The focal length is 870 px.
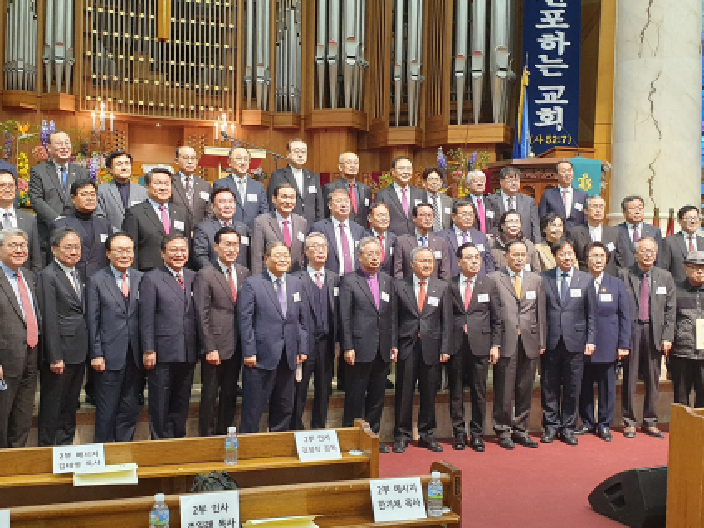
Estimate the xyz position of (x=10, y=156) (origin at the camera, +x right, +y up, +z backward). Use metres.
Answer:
(-2.95, 0.93, -7.41)

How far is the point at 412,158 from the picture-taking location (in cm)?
990

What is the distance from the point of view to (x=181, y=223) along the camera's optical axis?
5.25 metres

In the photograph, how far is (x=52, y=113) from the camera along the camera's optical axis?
9017 millimetres

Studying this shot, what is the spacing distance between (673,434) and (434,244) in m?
2.36

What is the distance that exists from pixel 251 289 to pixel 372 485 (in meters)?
2.18

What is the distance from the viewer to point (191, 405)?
5047 mm

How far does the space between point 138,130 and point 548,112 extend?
4.46m

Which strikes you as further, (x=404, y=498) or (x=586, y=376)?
(x=586, y=376)

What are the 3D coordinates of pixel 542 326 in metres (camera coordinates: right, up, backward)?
(1.19, -0.39, -5.55)

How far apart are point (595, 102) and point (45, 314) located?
7.27 meters

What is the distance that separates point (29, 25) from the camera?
8782mm

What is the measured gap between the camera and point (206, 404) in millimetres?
4830

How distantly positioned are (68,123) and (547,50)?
5075 millimetres

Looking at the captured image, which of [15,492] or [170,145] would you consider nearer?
[15,492]

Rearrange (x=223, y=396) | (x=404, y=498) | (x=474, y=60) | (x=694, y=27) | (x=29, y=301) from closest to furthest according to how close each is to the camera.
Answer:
(x=404, y=498) < (x=29, y=301) < (x=223, y=396) < (x=694, y=27) < (x=474, y=60)

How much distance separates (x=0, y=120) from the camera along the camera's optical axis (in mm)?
8815

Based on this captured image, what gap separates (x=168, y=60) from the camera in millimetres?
9532

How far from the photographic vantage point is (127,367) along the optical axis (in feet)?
15.3

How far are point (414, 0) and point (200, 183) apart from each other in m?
4.93

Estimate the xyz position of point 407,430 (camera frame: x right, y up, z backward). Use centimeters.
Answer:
(34, -101, -533)

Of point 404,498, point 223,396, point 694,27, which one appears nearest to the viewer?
point 404,498

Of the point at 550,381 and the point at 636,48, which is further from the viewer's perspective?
the point at 636,48
